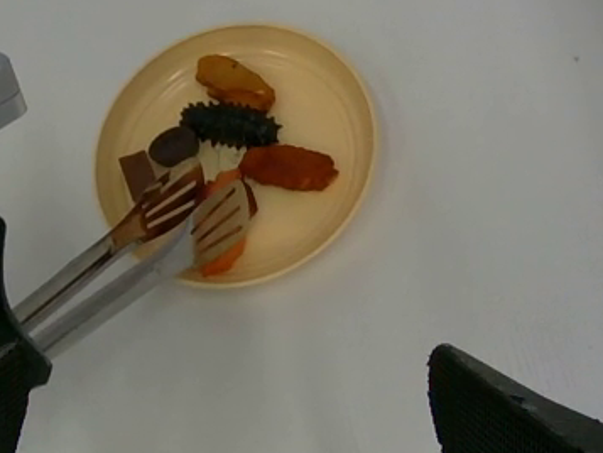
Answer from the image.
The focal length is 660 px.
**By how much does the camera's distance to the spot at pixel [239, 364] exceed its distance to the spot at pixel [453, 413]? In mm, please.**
about 293 mm

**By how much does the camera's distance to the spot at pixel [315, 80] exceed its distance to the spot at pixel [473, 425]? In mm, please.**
about 367 mm

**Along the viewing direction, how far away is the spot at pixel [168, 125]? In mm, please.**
about 493 mm

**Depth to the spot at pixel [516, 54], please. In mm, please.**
about 478 mm

